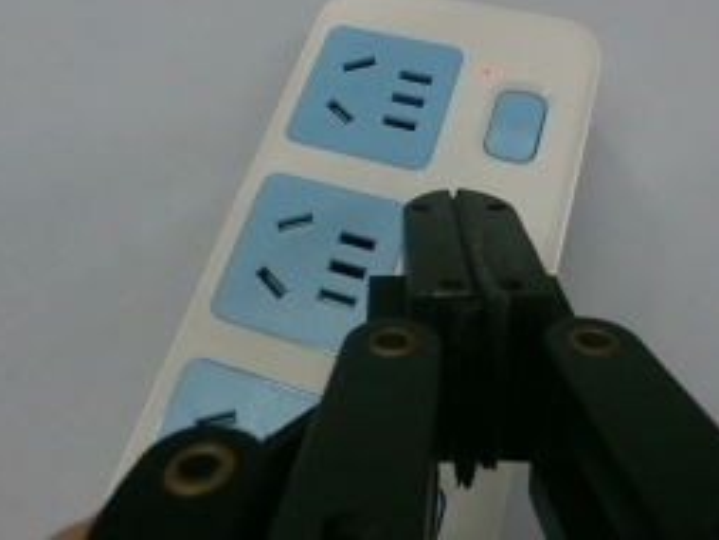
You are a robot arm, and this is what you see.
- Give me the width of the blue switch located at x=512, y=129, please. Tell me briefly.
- Somewhere near 12 millimetres.
